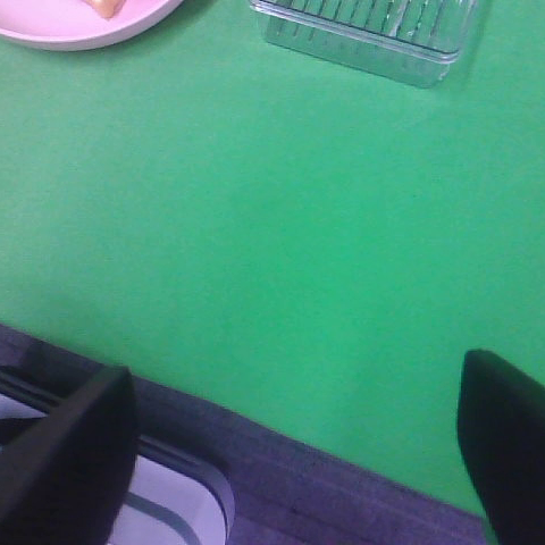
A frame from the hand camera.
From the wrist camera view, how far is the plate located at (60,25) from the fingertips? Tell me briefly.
The gap from the gripper tips to the plate located at (60,25) is around 0.345 meters.
